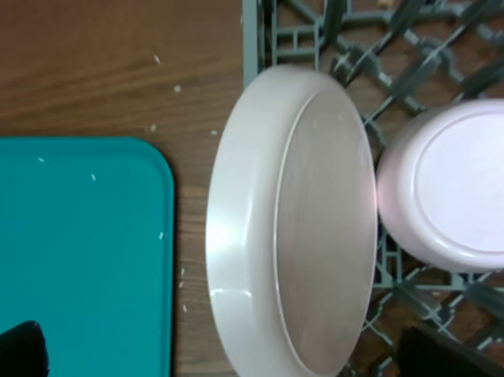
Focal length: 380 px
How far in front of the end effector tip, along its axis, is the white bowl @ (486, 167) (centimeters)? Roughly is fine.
about 13 centimeters
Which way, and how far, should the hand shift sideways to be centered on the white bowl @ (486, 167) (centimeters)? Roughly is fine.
15 centimeters right
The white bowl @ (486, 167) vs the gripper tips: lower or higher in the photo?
higher
